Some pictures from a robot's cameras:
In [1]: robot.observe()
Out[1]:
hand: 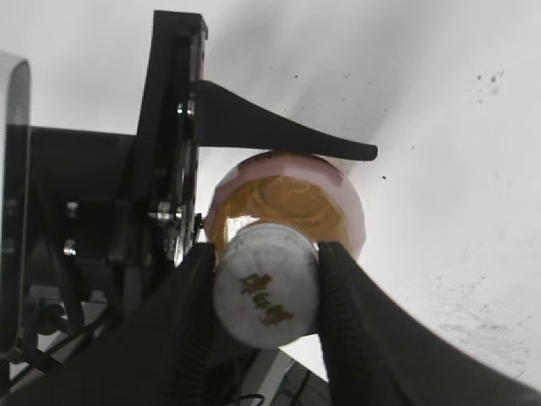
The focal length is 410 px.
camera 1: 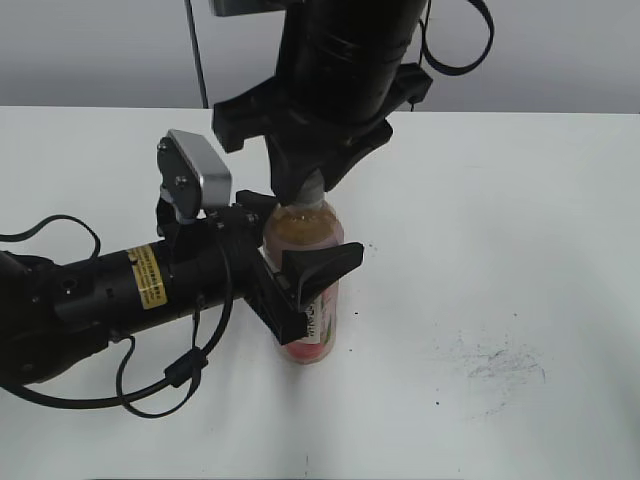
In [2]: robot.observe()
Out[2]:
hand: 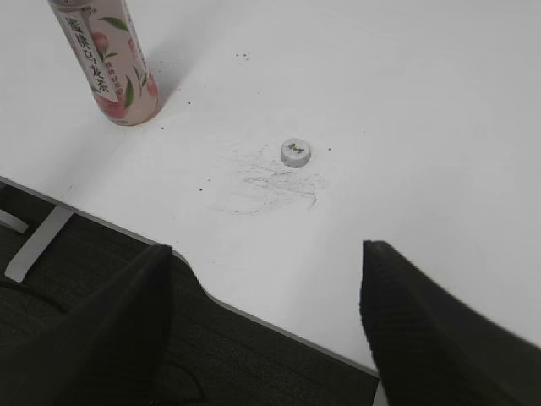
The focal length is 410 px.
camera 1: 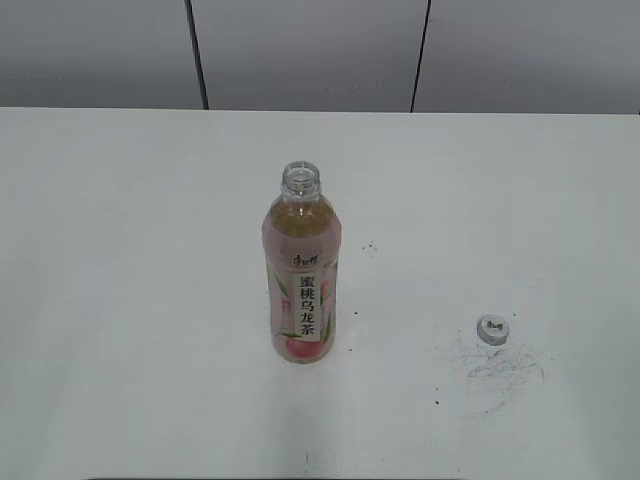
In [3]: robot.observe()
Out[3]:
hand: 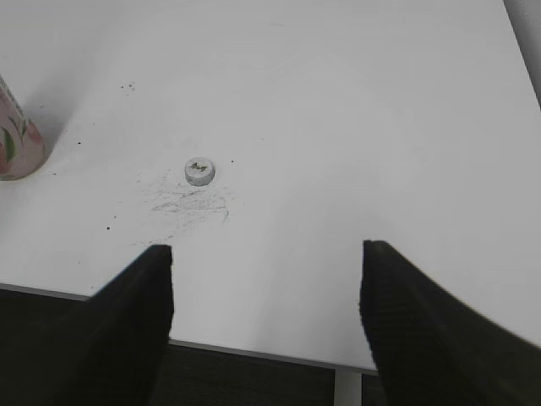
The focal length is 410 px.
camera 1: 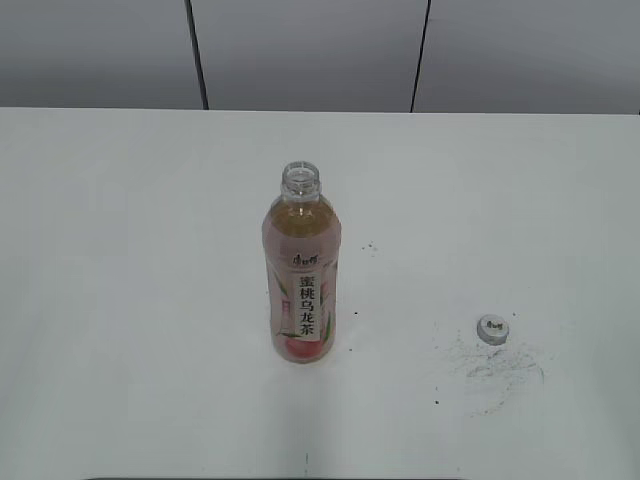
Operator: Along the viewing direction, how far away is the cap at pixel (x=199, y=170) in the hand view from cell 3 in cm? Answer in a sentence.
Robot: From the lens, the cap at pixel (x=199, y=170) in the hand view from cell 3 is about 41.9 cm away.
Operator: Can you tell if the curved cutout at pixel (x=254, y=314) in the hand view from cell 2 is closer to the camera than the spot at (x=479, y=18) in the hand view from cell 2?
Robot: yes
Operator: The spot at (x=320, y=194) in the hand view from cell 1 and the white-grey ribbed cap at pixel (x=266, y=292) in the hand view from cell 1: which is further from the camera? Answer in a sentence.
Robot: As for the spot at (x=320, y=194) in the hand view from cell 1 and the white-grey ribbed cap at pixel (x=266, y=292) in the hand view from cell 1, the farther away is the spot at (x=320, y=194) in the hand view from cell 1.
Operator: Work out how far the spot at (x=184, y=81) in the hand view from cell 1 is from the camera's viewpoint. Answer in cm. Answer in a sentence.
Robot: Measured from the camera, the spot at (x=184, y=81) in the hand view from cell 1 is 15.8 cm away.
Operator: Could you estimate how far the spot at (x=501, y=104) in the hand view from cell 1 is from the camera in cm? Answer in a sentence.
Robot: Measured from the camera, the spot at (x=501, y=104) in the hand view from cell 1 is 29.4 cm away.
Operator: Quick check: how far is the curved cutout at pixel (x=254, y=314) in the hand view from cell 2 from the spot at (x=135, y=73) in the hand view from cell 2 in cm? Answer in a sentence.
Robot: The Euclidean distance from the curved cutout at pixel (x=254, y=314) in the hand view from cell 2 to the spot at (x=135, y=73) in the hand view from cell 2 measures 25.3 cm.
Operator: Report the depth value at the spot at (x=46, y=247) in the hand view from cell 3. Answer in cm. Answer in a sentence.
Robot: From the lens, the spot at (x=46, y=247) in the hand view from cell 3 is about 38.0 cm away.
